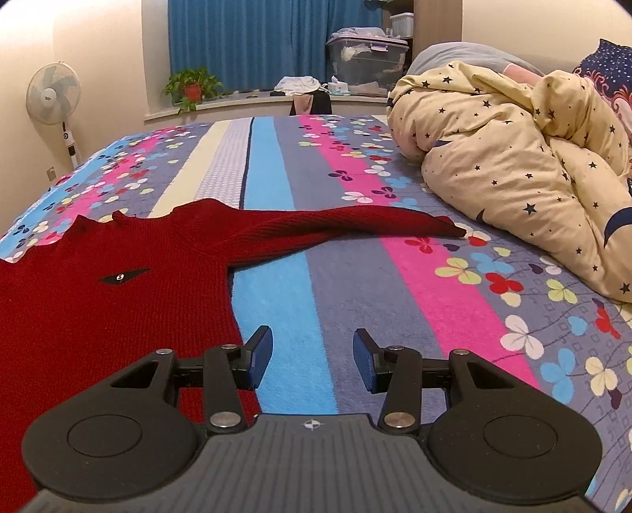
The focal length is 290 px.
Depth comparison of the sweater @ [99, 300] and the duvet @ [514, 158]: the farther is the duvet.
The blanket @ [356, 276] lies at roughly 40 cm from the camera.
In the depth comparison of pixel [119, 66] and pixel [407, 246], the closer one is pixel [407, 246].
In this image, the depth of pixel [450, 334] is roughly 32 cm.
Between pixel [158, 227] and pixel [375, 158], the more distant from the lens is pixel [375, 158].
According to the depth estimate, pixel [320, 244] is 46 cm from the camera.
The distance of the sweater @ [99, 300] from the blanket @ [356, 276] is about 36 cm.
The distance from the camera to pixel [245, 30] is 187 cm.
